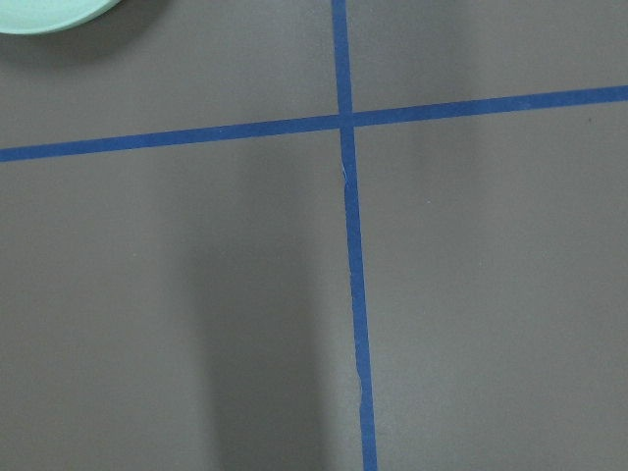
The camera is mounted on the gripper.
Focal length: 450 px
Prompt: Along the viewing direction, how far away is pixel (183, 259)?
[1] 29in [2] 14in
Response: 2

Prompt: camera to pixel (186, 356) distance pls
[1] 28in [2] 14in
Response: 2

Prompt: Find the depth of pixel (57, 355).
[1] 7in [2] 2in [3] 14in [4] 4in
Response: 3

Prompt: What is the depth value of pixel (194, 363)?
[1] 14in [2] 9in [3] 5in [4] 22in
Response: 1

